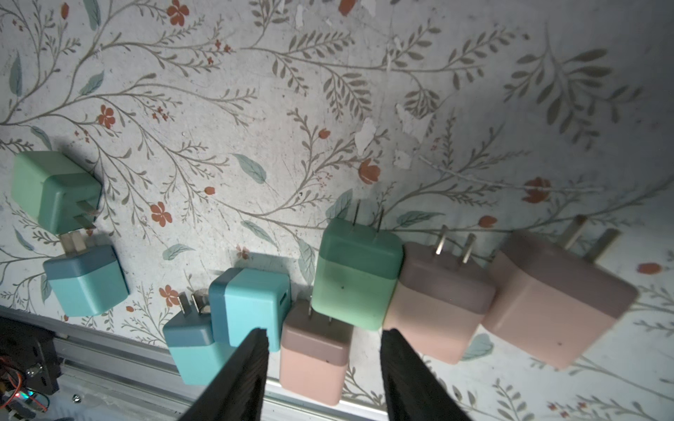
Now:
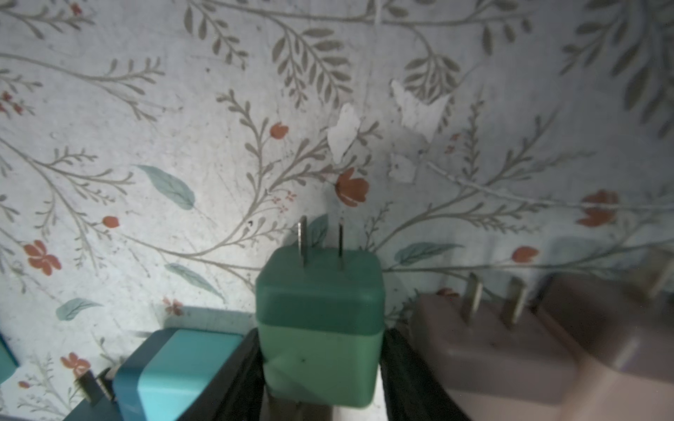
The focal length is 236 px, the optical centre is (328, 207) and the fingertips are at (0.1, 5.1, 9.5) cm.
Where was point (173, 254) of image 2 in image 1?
[247, 214]
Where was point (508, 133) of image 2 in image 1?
[471, 138]
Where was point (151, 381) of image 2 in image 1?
[233, 291]
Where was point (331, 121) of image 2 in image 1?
[358, 128]
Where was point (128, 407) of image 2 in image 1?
[215, 309]
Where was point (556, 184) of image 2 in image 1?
[506, 172]
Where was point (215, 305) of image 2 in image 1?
[271, 252]
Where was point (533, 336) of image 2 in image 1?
[474, 270]
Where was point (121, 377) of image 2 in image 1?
[214, 287]
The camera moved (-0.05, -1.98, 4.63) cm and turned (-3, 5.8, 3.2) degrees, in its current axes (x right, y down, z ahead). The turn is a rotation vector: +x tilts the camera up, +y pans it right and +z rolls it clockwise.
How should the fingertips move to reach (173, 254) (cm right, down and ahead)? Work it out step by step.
Match in image 1: (247, 214)
Lens distortion: small
With the camera's turn undone = (247, 214) rotated by (3, -5.8, -3.2) degrees = (220, 207)
Shift in x = 220 - 173 = 47 px
Pixels from centre = 220 - 328 = -108 px
Depth = (focal length · move right - pixels from centre · move ahead) / shift = (236 · (-0.05) - (-108) · 4.63) / 47 = (-11.8 - (-500.04)) / 47 = 488.24 / 47 = 10.4 cm
Right of the camera ≈ -6.8 cm
Down from the camera ≈ 1.9 cm
Offset = (right, down, depth) - fingertips = (-6.8, 1.9, 10.4) - (0.1, 5.1, 9.5) = (-6.9, -3.2, 0.9) cm
Between the fingers? no
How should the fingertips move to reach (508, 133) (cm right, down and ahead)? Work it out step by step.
Match in image 1: (471, 138)
Lens distortion: small
With the camera's turn undone = (471, 138) rotated by (3, -5.8, -3.2) degrees = (438, 121)
Shift in x = 438 - 508 = -70 px
Pixels from centre = 438 - 328 = 110 px
Depth = (focal length · move right - pixels from centre · move ahead) / shift = (236 · (-0.05) - 110 · 4.63) / (-70) = (-11.8 - 509.3) / (-70) = -521.1 / (-70) = 7.4 cm
Right of the camera = (x - centre x) · depth / focal length = (508 - 328) · 7.4 / 236 = 5.6 cm
Down from the camera = (y - centre y) · depth / focal length = (133 - 207) · 7.4 / 236 = -2.3 cm
Offset = (right, down, depth) - fingertips = (5.6, -2.3, 7.4) - (0.1, 5.1, 9.5) = (5.5, -7.4, -2.1) cm
Between the fingers? no
